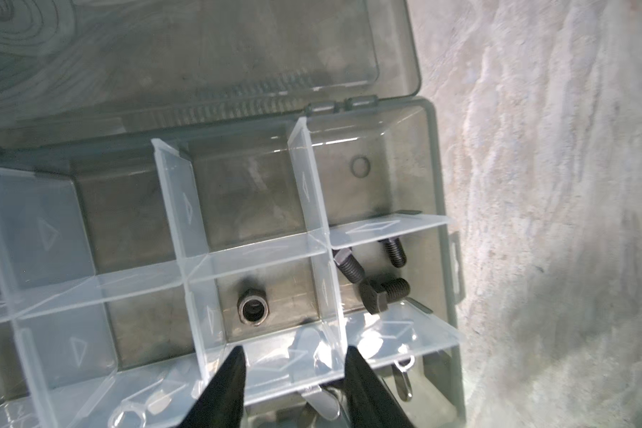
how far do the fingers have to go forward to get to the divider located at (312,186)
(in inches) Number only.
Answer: 2.1
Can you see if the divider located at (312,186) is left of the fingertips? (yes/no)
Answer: no
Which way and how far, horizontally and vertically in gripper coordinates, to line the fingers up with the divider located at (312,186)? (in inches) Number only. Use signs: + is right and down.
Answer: (0.4, -1.9)
